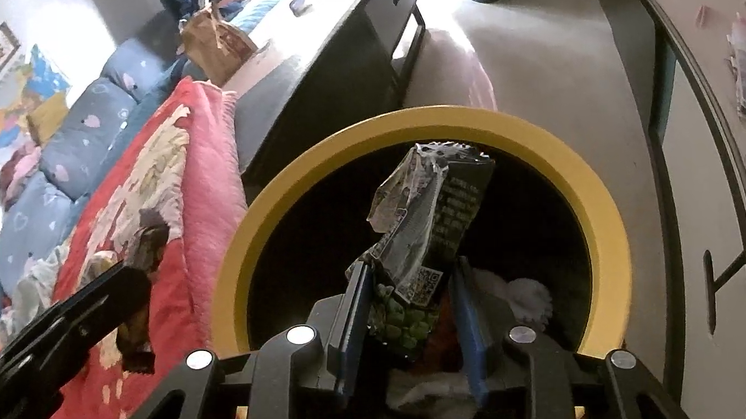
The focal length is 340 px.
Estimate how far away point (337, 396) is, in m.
0.06
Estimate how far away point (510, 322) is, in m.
0.09
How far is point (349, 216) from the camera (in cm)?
30.3
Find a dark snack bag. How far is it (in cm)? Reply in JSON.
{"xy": [426, 208], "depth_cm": 11.2}
